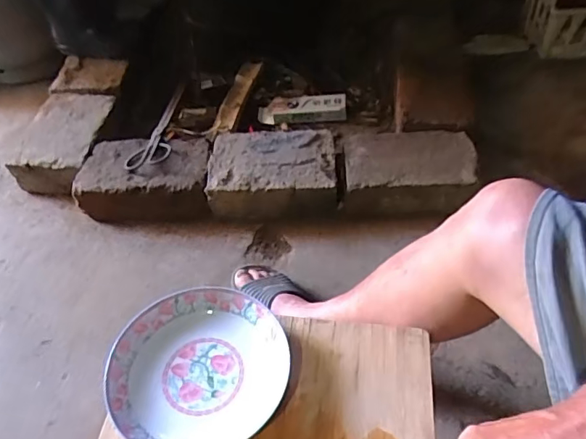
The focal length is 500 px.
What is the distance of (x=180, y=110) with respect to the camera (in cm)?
133.9

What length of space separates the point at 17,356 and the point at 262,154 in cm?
59.8

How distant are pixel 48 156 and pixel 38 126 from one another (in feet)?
0.38

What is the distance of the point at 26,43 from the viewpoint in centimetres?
145.6

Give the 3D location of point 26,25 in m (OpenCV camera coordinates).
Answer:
(-0.758, -0.552, 1.413)

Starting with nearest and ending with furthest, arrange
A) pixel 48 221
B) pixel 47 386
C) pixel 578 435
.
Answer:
1. pixel 578 435
2. pixel 47 386
3. pixel 48 221

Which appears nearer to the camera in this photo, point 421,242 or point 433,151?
point 421,242

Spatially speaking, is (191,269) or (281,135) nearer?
(191,269)

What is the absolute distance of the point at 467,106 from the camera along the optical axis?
5.108 feet

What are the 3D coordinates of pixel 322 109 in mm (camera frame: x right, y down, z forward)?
(78, -293, 1328)

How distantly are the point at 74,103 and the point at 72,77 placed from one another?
11.3 cm

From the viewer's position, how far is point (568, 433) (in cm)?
32.2

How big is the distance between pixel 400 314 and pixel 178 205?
0.61m

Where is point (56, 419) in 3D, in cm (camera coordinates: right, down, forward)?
(-37.6, 31.7, 79.0)

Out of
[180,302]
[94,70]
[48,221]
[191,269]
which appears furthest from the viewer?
[94,70]

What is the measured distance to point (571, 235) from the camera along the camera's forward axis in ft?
1.36

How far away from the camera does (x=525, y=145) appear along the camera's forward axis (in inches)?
45.09

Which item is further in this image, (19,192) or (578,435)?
(19,192)

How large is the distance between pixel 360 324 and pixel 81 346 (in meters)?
0.56

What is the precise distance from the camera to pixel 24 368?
2.757 feet

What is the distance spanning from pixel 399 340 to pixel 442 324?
0.225 ft

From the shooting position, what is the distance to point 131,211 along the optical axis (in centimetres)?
108.0

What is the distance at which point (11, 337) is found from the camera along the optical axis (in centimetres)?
89.5
